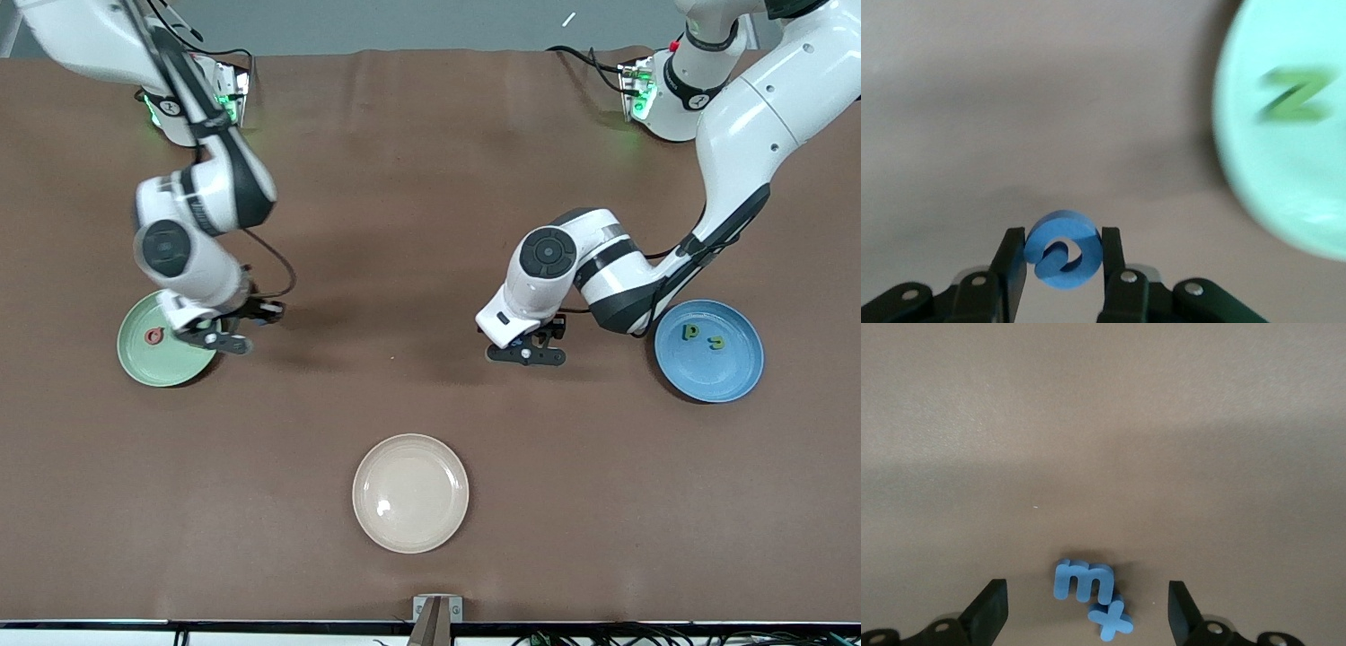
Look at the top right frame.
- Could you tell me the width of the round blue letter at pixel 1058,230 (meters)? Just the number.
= 0.031
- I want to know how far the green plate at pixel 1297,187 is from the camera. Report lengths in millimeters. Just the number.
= 219
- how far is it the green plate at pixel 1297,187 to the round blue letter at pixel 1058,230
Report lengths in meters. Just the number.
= 0.154
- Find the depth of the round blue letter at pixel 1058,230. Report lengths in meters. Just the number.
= 0.146
